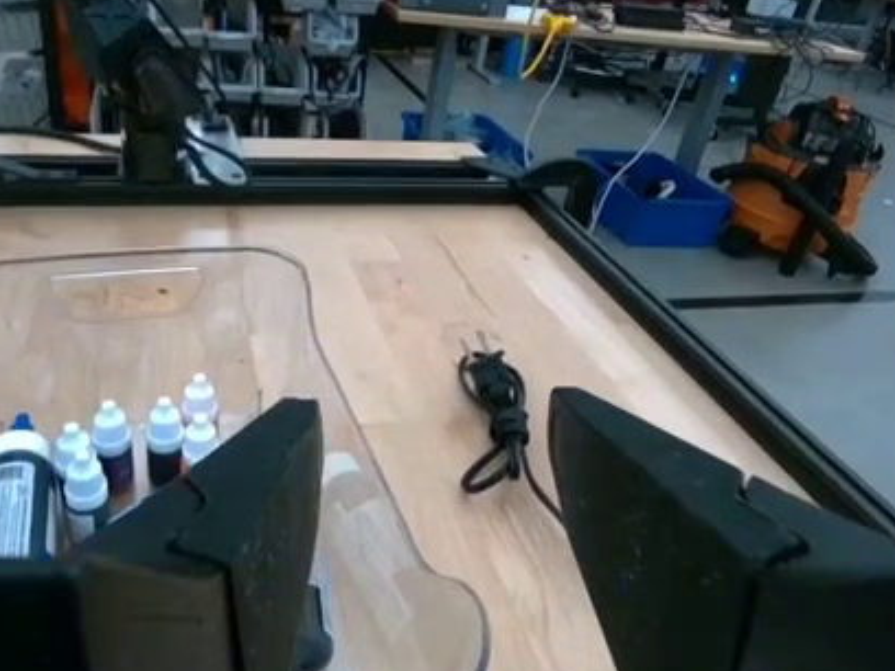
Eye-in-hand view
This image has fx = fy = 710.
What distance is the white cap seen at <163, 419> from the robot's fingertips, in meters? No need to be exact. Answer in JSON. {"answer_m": 0.25}
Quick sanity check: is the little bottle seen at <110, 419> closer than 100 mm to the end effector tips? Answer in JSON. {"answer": false}
